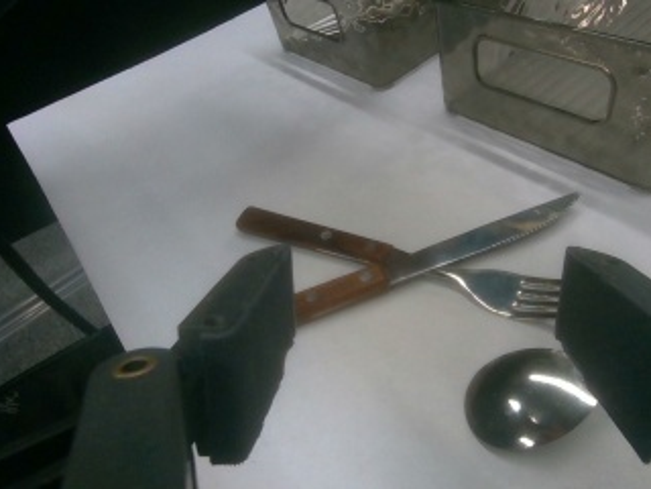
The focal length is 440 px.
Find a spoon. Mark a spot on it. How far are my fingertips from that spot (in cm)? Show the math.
Where the fingertips would meet: pixel (421, 271), depth ≈ 11.2 cm
Spoon: pixel (527, 400), depth ≈ 16.6 cm
Forward = object depth - fingertip depth = 16.6 - 11.2 = 5.4 cm
Right of the fingertips ≈ 4.5 cm
Down from the fingertips ≈ 5.2 cm
Total distance = √(forward² + right² + down²) = √(5.4² + 4.5² + 5.2²) = 8.7 cm
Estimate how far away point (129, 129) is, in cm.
37.2
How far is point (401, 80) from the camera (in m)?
0.347
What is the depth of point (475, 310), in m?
0.204
